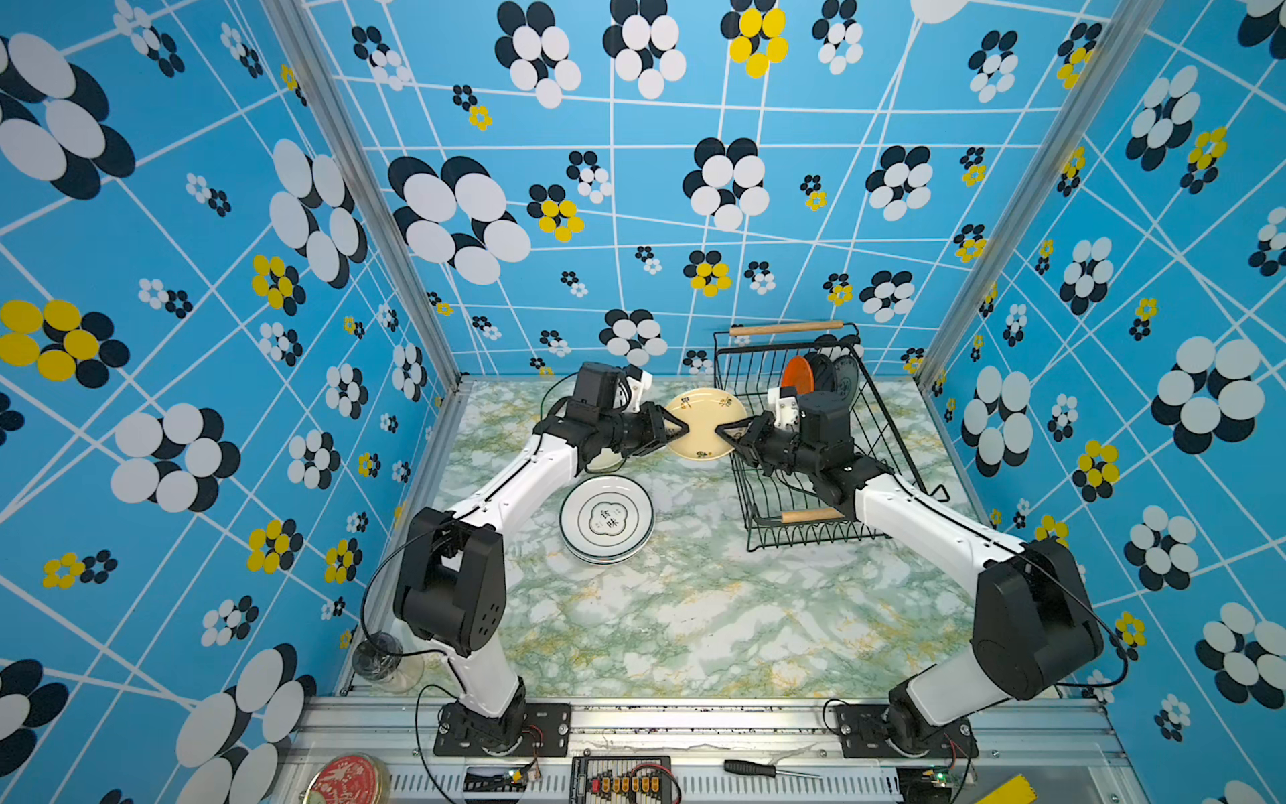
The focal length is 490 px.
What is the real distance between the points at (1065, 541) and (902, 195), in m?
0.677
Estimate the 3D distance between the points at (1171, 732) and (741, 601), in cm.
59.7
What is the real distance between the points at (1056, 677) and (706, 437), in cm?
51.5
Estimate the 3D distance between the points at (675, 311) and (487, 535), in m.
0.774
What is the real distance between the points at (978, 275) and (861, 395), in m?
0.336
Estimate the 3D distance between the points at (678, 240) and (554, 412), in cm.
48.2
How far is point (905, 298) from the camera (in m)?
1.093
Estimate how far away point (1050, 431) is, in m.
0.877
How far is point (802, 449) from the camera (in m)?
0.719
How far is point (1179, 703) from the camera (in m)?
0.661
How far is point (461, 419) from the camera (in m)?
1.155
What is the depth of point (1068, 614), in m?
0.451
